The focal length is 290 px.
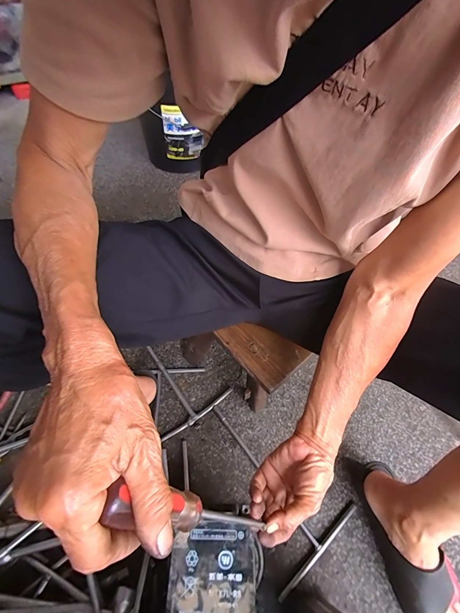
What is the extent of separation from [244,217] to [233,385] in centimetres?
40.1

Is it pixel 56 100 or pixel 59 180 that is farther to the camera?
pixel 59 180

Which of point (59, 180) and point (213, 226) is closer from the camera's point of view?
point (59, 180)

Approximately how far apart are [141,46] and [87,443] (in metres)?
0.25

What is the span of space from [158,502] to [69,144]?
0.27 m

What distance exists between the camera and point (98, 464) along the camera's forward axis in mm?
153

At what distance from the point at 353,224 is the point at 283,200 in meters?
0.09

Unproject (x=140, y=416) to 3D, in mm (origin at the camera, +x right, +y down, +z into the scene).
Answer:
(-55, 68, 177)

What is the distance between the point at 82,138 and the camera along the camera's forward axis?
23.7cm

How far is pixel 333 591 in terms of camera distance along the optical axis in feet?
1.48

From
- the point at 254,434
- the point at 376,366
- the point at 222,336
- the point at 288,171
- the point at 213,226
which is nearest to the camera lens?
the point at 288,171

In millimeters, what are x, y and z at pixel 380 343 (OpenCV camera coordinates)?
(163, 40, 309)

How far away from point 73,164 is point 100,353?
0.585 ft

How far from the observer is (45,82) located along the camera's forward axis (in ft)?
0.64

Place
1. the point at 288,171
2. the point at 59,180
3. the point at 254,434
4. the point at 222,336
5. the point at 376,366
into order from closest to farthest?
the point at 59,180
the point at 288,171
the point at 376,366
the point at 222,336
the point at 254,434

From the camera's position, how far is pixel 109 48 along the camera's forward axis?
181 millimetres

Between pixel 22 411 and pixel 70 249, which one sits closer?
pixel 70 249

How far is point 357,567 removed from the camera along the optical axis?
0.47 m

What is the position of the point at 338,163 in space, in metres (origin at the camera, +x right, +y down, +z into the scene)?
(0.087, -0.115, 0.227)

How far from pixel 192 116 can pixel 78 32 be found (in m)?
0.12

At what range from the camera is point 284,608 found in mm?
436

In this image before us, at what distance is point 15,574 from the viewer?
445 mm

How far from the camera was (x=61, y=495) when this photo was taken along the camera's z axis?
13.8 cm
